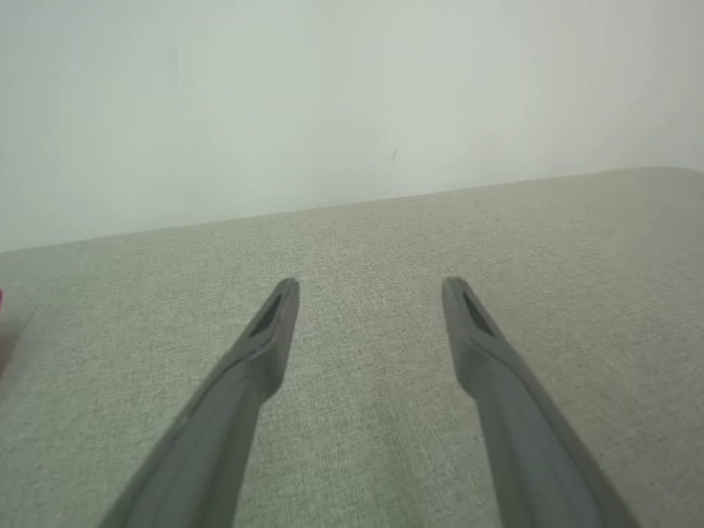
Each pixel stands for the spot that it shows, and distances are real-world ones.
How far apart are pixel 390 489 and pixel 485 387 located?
0.083 meters

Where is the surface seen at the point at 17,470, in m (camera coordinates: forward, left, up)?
(0.139, 0.138, -0.085)

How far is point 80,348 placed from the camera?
0.194 m

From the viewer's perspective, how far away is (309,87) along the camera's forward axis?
46.5 cm

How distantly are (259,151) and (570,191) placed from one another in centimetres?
38.9

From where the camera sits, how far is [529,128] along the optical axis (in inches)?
23.22

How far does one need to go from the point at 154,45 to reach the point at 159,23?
0.076 feet

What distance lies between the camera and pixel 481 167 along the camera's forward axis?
600 mm

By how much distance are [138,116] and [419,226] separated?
0.360 metres

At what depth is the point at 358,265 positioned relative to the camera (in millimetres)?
255

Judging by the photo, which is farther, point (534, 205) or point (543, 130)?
point (543, 130)

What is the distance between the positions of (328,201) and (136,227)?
0.875ft

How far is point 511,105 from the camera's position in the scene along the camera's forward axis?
55.9 centimetres

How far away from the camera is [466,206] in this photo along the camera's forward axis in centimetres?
35.7

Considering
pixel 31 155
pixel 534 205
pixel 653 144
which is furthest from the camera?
pixel 653 144

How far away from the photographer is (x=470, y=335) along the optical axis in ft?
0.273

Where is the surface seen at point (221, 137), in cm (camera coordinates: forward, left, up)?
(46.4, 16.6, 16.2)

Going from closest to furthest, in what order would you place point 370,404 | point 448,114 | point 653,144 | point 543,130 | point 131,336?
1. point 370,404
2. point 131,336
3. point 448,114
4. point 543,130
5. point 653,144

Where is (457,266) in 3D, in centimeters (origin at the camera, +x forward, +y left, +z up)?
(25.0, -7.5, -0.2)

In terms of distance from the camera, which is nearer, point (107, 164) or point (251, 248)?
point (251, 248)

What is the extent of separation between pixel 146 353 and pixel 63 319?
0.074 m

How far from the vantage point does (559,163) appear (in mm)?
645

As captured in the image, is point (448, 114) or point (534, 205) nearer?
point (534, 205)
